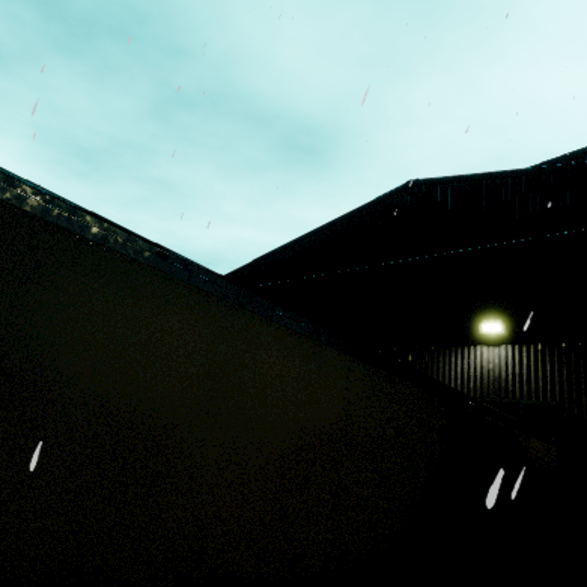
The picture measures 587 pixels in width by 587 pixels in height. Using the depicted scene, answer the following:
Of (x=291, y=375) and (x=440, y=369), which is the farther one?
(x=440, y=369)

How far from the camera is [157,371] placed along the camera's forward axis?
4014 millimetres

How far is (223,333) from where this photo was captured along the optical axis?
4591 mm

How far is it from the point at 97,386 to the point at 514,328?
37.0 feet

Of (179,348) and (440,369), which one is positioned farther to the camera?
(440,369)

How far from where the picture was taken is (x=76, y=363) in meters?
3.51

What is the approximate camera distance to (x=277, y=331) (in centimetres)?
514

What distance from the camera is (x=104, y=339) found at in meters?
3.70

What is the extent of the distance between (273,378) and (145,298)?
1.68 meters

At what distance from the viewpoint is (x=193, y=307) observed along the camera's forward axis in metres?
4.36

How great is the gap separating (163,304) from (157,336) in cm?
28

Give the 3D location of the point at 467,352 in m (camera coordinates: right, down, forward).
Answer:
(4.50, 1.59, 13.12)

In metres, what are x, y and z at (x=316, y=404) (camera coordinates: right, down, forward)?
(0.25, 1.26, 5.48)

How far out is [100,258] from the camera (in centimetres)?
374

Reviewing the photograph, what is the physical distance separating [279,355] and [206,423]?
1133 mm

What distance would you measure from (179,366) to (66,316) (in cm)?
109

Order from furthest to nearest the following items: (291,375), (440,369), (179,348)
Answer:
1. (440,369)
2. (291,375)
3. (179,348)

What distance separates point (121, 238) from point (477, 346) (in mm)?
11130

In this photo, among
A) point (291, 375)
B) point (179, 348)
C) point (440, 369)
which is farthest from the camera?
point (440, 369)

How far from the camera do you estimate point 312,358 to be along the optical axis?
5500mm

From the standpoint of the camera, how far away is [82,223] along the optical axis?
3.65 meters

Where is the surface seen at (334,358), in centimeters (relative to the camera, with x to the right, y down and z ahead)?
(47, 79, 580)
